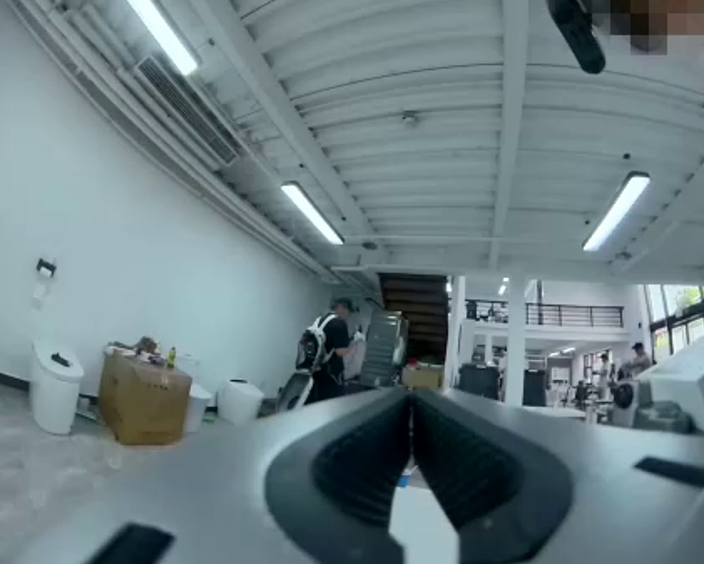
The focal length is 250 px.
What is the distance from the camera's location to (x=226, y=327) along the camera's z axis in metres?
3.260

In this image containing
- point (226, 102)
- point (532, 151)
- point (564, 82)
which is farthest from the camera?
point (226, 102)

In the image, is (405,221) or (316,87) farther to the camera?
(405,221)

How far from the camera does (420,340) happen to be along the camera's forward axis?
493.4 centimetres

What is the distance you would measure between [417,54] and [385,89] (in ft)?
1.128

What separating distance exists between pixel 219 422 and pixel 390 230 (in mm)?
3211

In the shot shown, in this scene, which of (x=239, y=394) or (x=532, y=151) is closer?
(x=532, y=151)

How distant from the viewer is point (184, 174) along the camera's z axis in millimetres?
2429

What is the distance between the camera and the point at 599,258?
242.0 cm

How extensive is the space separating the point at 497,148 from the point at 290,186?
1.837m

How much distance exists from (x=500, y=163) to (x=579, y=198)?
104.6 centimetres

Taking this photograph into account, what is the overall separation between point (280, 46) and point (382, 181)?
1495 millimetres

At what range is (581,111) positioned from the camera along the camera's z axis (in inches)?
39.79

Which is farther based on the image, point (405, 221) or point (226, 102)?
point (405, 221)

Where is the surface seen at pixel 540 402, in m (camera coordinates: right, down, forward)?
(2.458, 1.730, 2.647)

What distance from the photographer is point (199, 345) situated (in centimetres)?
291.6

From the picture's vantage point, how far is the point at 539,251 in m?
2.780

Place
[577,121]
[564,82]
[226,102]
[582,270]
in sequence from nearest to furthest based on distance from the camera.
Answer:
[564,82]
[577,121]
[226,102]
[582,270]

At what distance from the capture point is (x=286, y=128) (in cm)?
180.1

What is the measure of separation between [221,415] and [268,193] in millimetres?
2828

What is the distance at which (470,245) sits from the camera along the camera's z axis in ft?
10.388

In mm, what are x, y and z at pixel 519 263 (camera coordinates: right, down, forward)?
(2362, -237, 3058)

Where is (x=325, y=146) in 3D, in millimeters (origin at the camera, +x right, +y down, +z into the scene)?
(-284, -1226, 2150)
